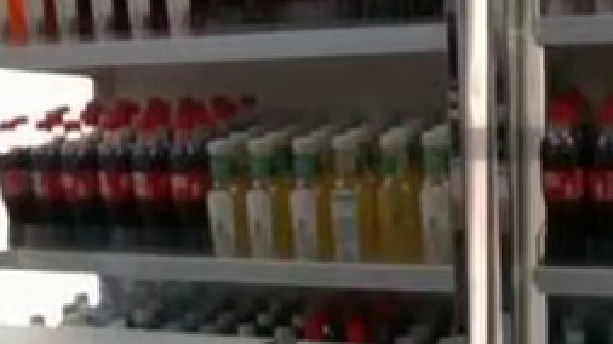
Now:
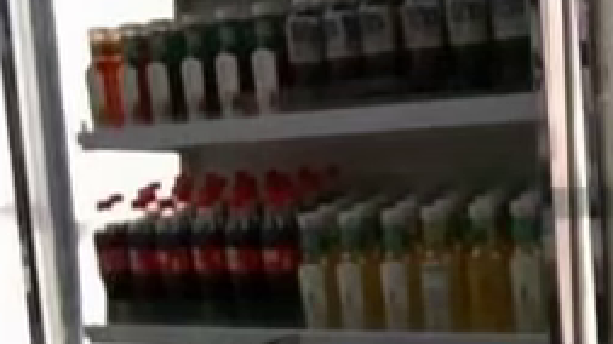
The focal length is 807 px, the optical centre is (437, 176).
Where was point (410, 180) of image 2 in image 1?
[324, 109]
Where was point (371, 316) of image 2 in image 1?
[280, 244]
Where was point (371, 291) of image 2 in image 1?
[281, 220]
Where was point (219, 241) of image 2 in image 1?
[126, 166]
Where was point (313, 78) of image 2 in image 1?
[227, 0]
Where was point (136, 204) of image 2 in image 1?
[41, 126]
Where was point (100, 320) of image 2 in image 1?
[2, 245]
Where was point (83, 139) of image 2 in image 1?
out of view
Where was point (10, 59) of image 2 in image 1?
out of view
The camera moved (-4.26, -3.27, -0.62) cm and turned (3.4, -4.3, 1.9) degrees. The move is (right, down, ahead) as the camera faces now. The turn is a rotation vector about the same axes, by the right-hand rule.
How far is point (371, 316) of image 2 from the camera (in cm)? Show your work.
Same point in image 1: (280, 244)
Lens distortion: small
Corrected for the turn = (280, 244) rotated by (-3.4, 4.3, -1.9) degrees = (344, 296)
Parallax in x = 344 - 371 = -27 px
Pixels from centre = 344 - 437 = -93 px
Depth = (focal length · move right - pixels from centre · move ahead) / parallax = (807 · (-4.26) - (-93) · (-0.62)) / (-27) = (-3437.82 - 57.66) / (-27) = -3495.48 / (-27) = 129.5 cm
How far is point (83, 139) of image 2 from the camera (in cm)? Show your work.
Same point in image 1: out of view, so can't triangulate
Estimated depth ≈ 149.8 cm
